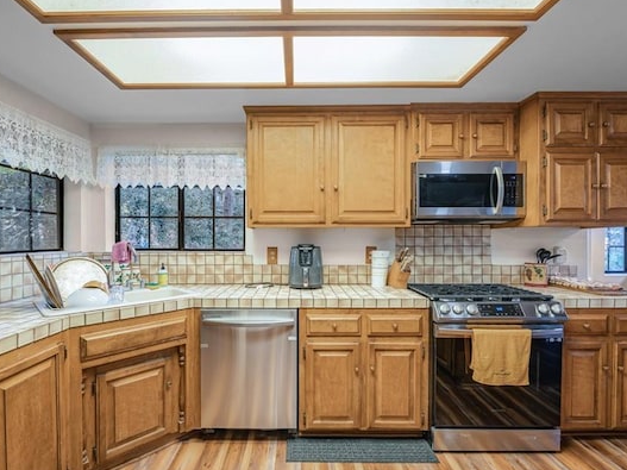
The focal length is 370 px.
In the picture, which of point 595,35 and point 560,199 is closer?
point 595,35

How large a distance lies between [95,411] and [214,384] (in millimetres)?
634

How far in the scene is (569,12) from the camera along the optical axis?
60.2 inches

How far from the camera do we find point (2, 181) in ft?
7.13

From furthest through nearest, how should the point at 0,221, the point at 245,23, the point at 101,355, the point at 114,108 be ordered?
the point at 114,108 → the point at 0,221 → the point at 101,355 → the point at 245,23

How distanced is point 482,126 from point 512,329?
1.35 m

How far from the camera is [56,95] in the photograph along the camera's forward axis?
7.49 ft

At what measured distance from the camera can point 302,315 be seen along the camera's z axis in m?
2.22

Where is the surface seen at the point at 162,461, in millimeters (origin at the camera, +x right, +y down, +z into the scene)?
(-831, 1242, 1981)

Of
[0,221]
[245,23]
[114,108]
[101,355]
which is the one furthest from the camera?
[114,108]

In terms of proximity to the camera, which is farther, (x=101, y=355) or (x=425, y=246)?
(x=425, y=246)

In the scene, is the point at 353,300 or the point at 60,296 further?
the point at 353,300

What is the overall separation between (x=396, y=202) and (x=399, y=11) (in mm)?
1305

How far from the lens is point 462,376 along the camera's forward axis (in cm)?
214

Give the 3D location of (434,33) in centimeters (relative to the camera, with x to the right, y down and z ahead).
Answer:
(50, -84, 158)

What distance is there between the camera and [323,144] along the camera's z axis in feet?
8.34

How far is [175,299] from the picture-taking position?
210 centimetres

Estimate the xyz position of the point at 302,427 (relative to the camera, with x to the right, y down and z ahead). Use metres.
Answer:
(-0.07, 1.16, 2.20)

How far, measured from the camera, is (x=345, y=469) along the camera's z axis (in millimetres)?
1952

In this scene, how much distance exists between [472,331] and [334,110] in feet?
5.36

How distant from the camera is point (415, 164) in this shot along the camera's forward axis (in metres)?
2.54

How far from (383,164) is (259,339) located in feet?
4.62

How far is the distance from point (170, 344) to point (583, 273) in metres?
3.06
